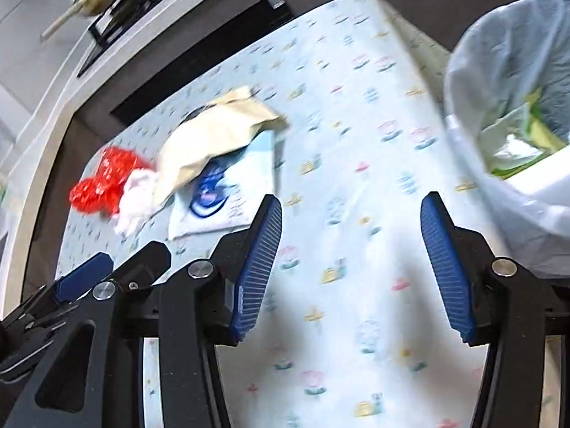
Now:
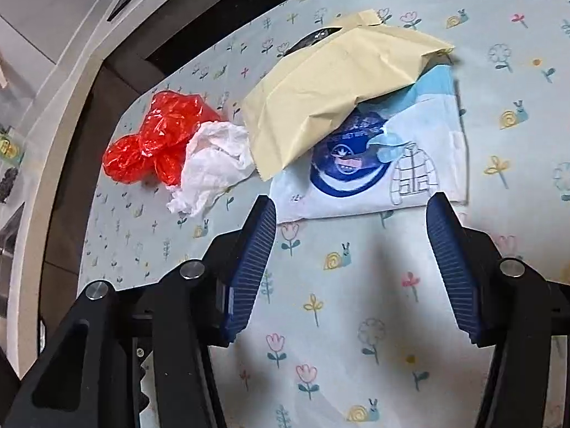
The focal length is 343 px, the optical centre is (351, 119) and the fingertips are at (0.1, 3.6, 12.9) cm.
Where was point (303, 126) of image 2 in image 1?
[176, 175]
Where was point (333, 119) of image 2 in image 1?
[194, 170]
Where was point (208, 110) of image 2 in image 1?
[140, 161]
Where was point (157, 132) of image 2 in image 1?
[105, 176]
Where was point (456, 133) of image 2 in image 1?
[267, 178]
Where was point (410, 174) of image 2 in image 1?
[236, 204]
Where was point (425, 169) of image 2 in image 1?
[242, 201]
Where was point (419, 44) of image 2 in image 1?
[253, 117]
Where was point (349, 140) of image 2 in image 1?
[208, 182]
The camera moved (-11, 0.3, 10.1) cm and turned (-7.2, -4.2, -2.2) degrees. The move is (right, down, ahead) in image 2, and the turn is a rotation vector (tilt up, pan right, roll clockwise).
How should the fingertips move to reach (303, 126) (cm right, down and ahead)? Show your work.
In image 1: (176, 175)
Lens distortion: too large to triangulate
Depth by eye ~ 18.7 cm
Right of the camera = (x - centre x) * depth / focal length = (303 - 351) * 18.7 / 343 = -2.6 cm
Down from the camera = (y - centre y) * depth / focal length = (126 - 119) * 18.7 / 343 = 0.4 cm
From the fingertips = (right, down, depth) - fingertips = (-2.6, 0.4, 18.7) - (0.1, 3.6, 12.9) = (-2.7, -3.2, 5.8) cm
Is that point where the fingertips would close? no
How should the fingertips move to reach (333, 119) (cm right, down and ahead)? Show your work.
In image 1: (194, 170)
Lens distortion: too large to triangulate
Depth by eye ~ 19.3 cm
Right of the camera = (x - centre x) * depth / focal length = (333 - 351) * 19.3 / 343 = -1.0 cm
Down from the camera = (y - centre y) * depth / focal length = (119 - 119) * 19.3 / 343 = 0.0 cm
From the fingertips = (right, down, depth) - fingertips = (-1.0, 0.0, 19.3) - (0.1, 3.6, 12.9) = (-1.1, -3.6, 6.4) cm
Is that point where the fingertips would close? no
